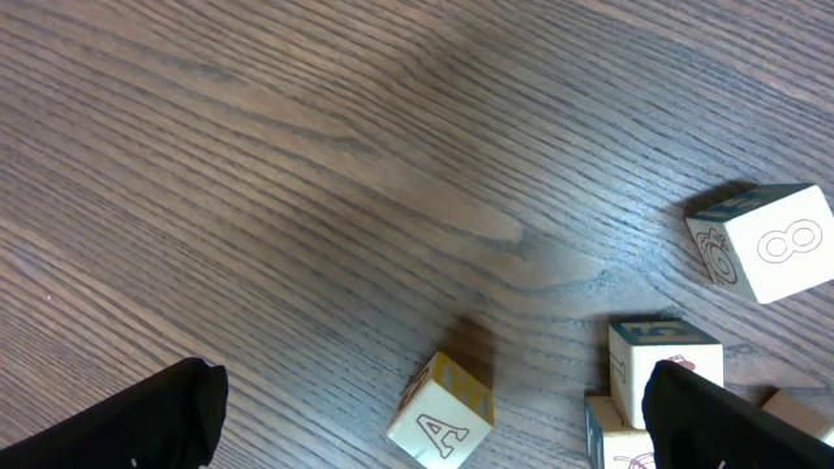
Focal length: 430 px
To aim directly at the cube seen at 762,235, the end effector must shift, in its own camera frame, up.
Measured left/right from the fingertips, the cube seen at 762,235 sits 11.3 centimeters to the right.
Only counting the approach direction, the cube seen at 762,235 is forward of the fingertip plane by 5.3 centimeters.
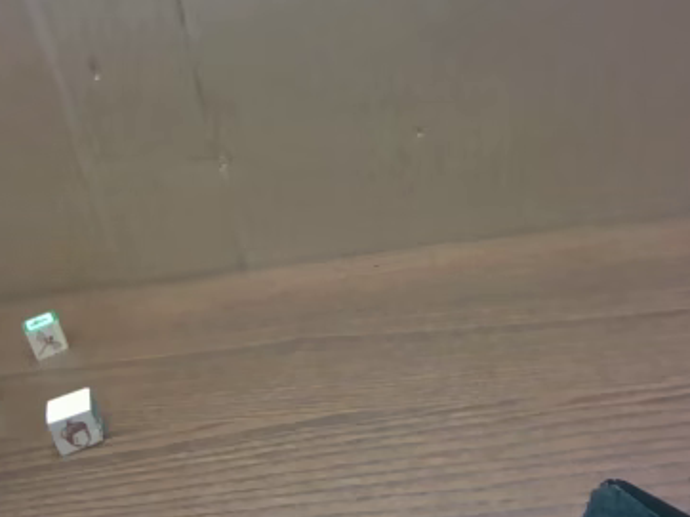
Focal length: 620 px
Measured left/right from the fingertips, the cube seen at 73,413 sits 14.9 centimeters to the left.
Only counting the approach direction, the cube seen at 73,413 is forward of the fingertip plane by 27.1 centimeters.
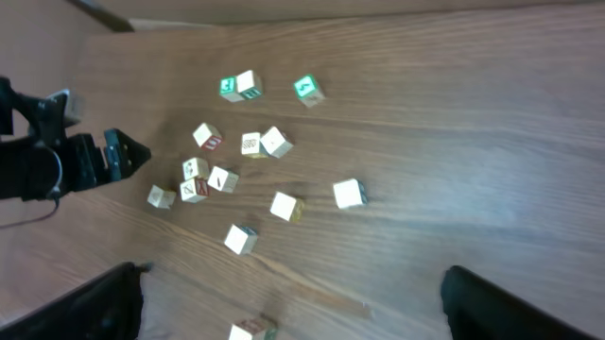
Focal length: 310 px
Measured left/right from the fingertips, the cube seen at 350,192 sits 5.9 centimeters to the right.
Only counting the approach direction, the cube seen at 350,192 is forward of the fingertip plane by 25.3 centimeters.
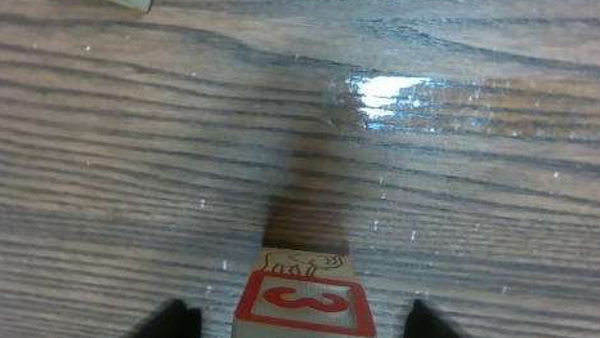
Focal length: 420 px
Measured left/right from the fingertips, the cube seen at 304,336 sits 0.5 centimeters to the right.
